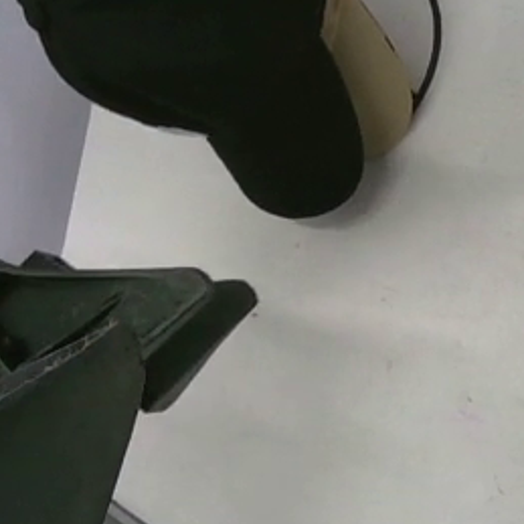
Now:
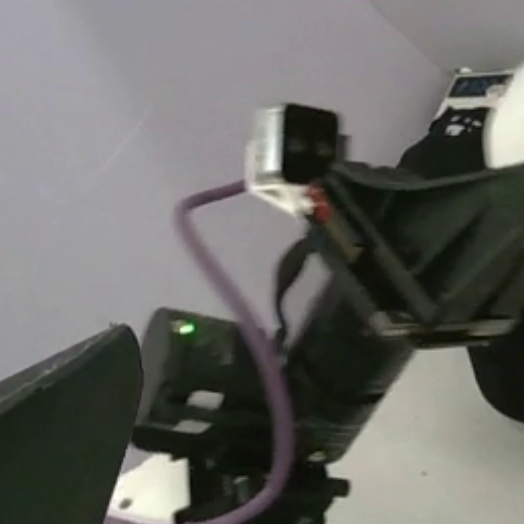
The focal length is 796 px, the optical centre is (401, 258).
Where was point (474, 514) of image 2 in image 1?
[270, 334]
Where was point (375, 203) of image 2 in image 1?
moved
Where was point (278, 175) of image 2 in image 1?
moved
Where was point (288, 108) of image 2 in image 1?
moved
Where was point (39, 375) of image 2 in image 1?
on the gripper
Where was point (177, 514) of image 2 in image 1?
out of view
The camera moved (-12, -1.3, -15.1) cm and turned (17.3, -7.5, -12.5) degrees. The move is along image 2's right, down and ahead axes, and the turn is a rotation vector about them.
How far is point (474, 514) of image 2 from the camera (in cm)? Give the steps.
Same point in image 1: (270, 334)
Lens distortion: small
With the camera's turn undone = (270, 334) rotated by (-17.3, 7.5, 12.5) degrees = (328, 565)
Parallax in x = 328 − 474 = -146 px
Pixels from centre = 328 − 401 = -73 px
Depth = (focal length × move right − pixels from centre × move ahead) / parallax = (796 × (-12) − (-73) × (-15.1)) / (-146) = (-9552 − 1102.3) / (-146) = -10654.3 / (-146) = 73.0 cm
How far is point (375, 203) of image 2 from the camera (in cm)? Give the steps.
Same point in image 1: it moved, so can't triangulate
Depth by eye ≈ 36.5 cm
